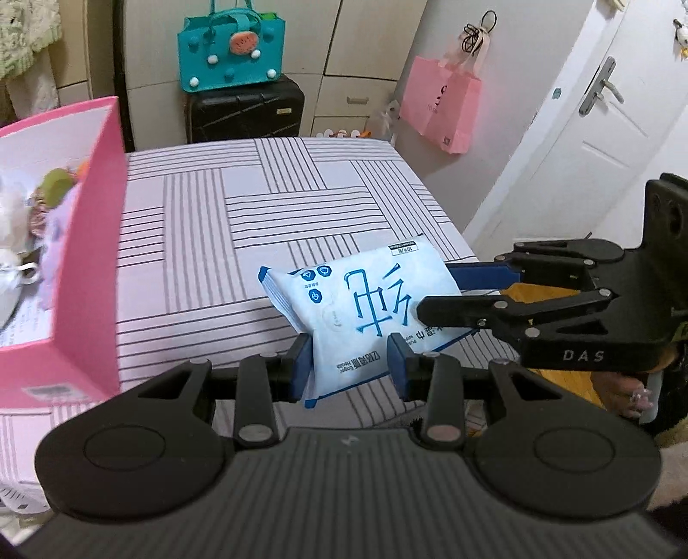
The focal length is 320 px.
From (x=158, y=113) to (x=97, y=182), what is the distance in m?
0.915

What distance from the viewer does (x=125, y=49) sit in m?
0.623

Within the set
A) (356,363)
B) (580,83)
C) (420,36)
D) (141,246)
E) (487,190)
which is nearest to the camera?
(356,363)

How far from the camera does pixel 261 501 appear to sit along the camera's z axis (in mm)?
39

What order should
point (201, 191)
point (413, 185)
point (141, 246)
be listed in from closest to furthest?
1. point (141, 246)
2. point (201, 191)
3. point (413, 185)

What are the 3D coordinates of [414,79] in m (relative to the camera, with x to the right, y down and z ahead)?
(0.238, -0.659, 0.985)

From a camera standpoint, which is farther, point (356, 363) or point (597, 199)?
point (597, 199)

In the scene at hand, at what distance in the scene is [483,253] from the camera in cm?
122.1

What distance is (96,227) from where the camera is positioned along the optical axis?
19.8 centimetres

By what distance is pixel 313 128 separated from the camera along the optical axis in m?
1.247

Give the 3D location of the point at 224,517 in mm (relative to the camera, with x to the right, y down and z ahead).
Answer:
(-19, 38, 35)

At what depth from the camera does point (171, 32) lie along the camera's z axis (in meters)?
0.665

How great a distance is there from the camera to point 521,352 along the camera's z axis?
127 millimetres

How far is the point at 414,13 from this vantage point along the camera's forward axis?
0.933 metres

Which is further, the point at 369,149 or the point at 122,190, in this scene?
the point at 369,149

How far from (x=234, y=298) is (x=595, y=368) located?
26.8 centimetres

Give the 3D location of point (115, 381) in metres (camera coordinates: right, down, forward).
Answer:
(-0.177, 0.089, 0.187)

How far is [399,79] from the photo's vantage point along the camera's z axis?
1.186 m

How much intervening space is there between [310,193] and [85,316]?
28.6 cm

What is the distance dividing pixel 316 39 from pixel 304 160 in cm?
80.6

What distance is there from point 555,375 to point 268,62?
155.7cm

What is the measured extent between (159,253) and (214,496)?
29.2 cm
